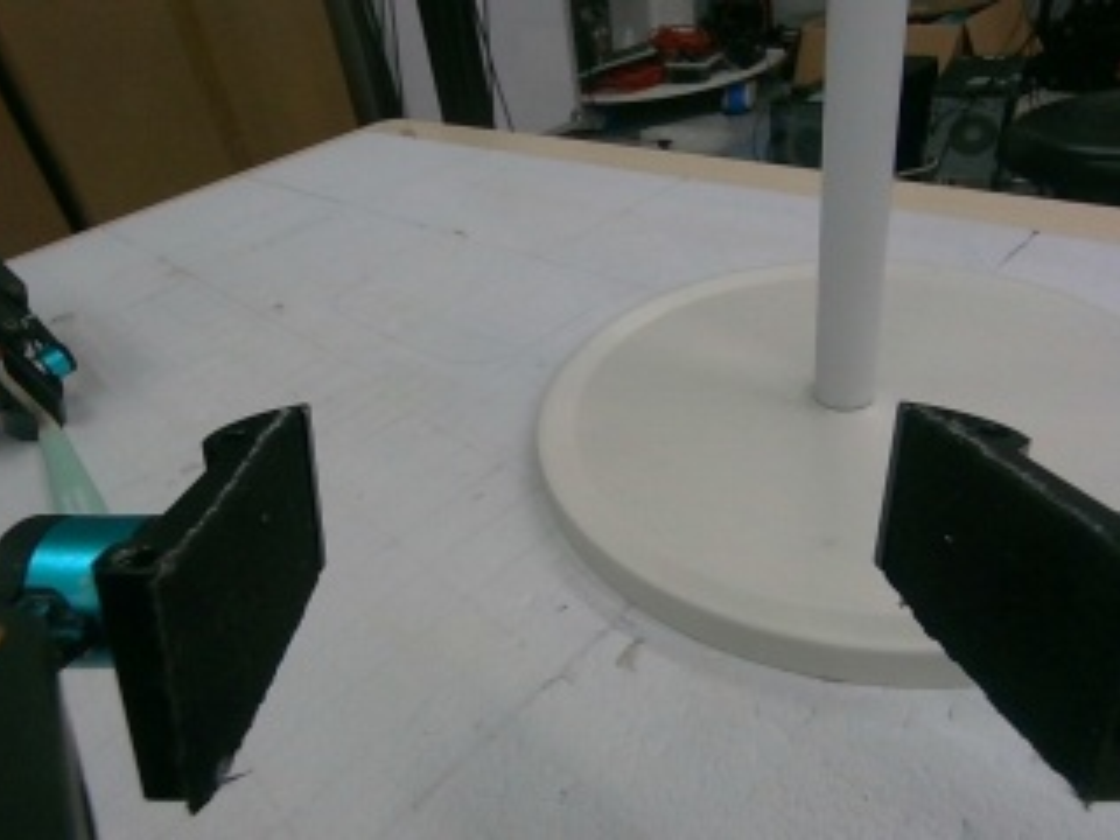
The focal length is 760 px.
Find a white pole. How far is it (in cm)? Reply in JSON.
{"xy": [859, 250], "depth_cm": 21.7}
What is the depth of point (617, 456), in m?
0.246
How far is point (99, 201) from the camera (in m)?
1.532
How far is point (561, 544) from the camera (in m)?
0.234
